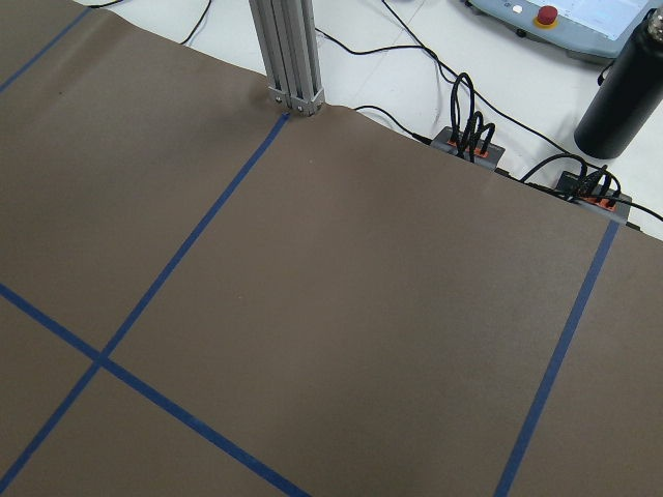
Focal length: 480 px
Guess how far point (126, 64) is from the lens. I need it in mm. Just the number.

677

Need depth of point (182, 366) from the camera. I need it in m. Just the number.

0.483

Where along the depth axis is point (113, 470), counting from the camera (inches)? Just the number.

17.5

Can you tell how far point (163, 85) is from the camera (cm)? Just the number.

65.5

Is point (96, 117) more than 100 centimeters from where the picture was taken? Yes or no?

No.

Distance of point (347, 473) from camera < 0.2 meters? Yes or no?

No.

